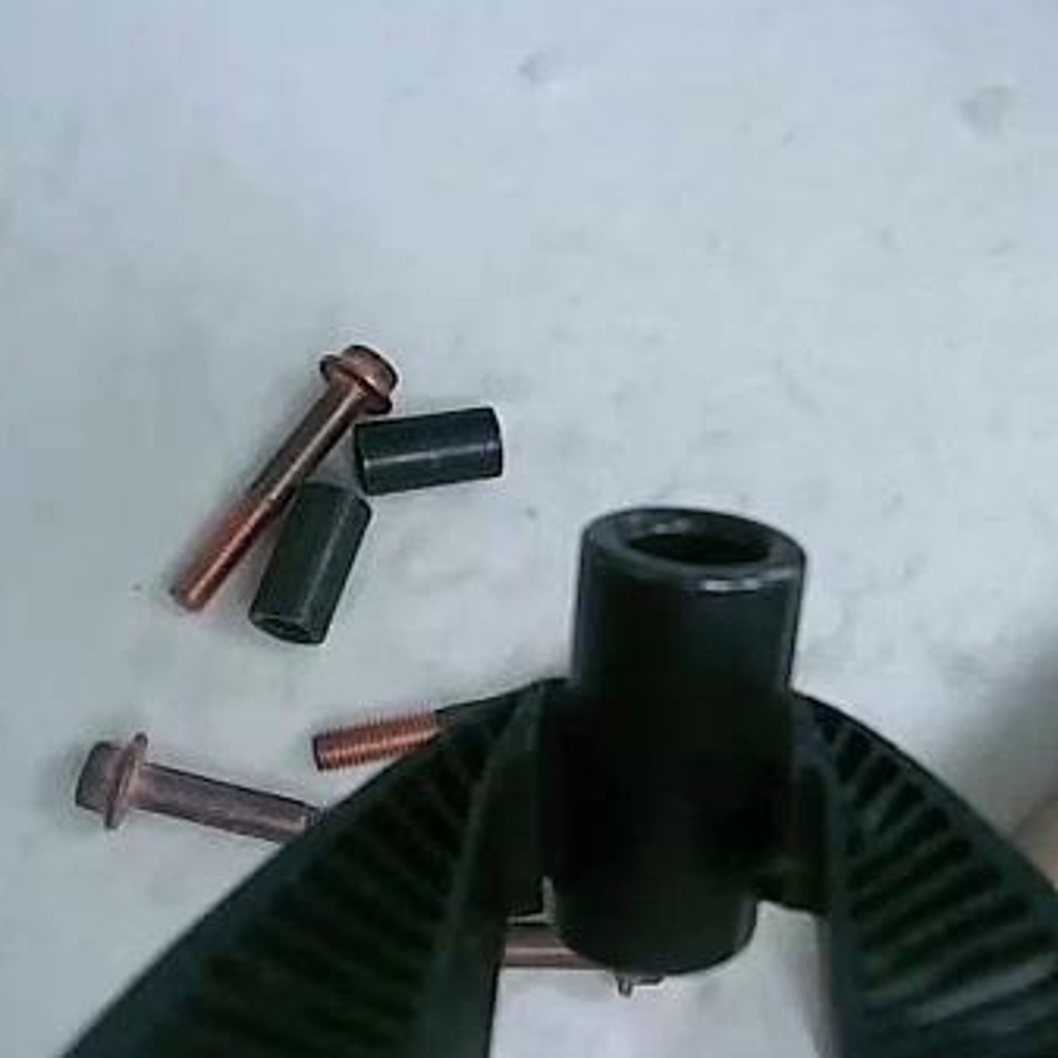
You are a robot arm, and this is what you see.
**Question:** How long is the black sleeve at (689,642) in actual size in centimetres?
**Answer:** 4.3 centimetres

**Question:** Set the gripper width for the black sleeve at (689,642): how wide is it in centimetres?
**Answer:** 2.3 centimetres

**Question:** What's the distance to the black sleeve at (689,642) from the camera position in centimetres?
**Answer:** 12.1 centimetres

